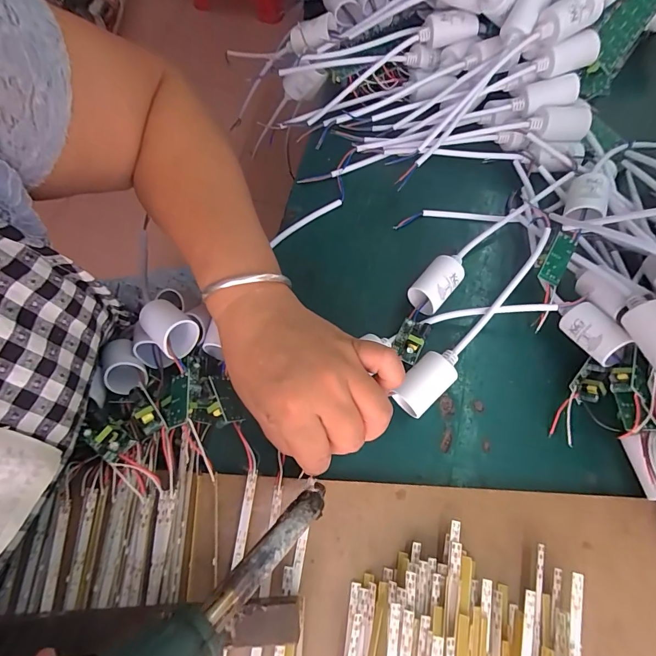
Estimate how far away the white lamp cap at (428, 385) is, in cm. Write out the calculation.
Endpoints: (453, 355), (401, 408)
True span ≈ 5.6 cm
Span in the image = √((453 - 401)² + (408 - 355)²) = 74 px
Focal length ≈ 380 px
Depth = focal length × true span / span in the image = 380 × 5.6 / 74 = 28.8 cm
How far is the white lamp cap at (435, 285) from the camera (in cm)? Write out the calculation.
Endpoints: (458, 258), (414, 308)
True span ≈ 5.5 cm
Span in the image = √((458 - 414)² + (308 - 258)²) = 67 px
Depth = focal length × true span / span in the image = 380 × 5.5 / 67 = 31.2 cm
